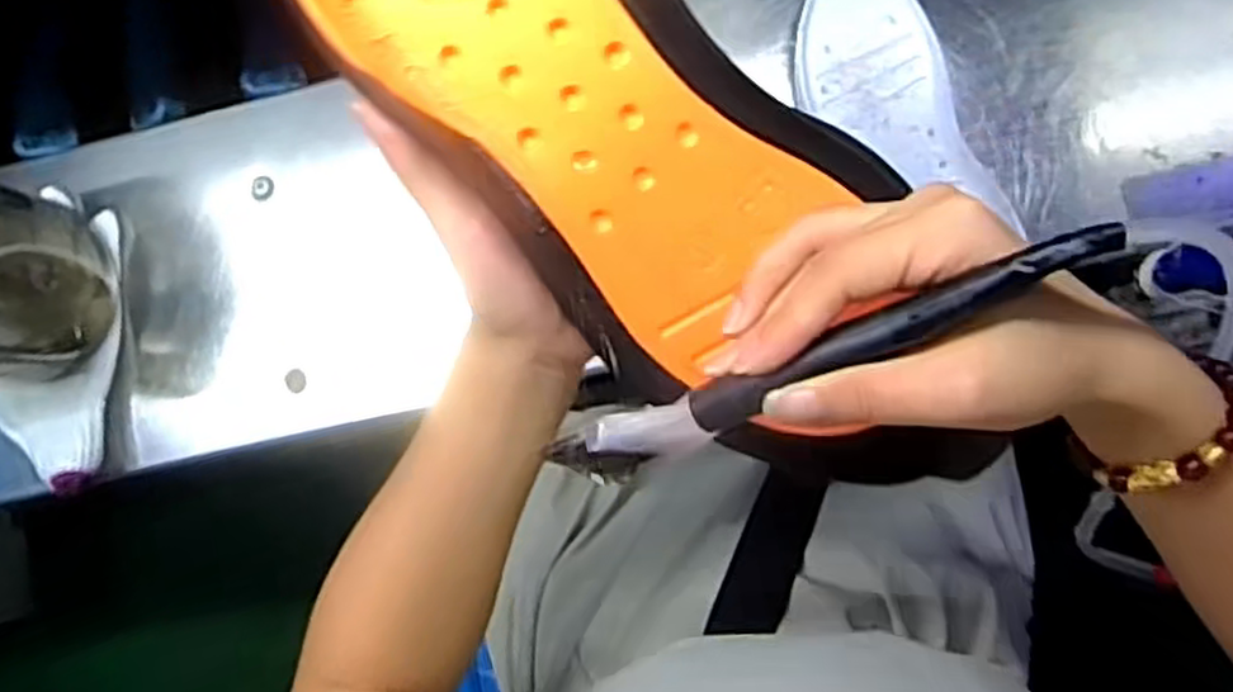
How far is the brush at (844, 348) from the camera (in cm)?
27.2
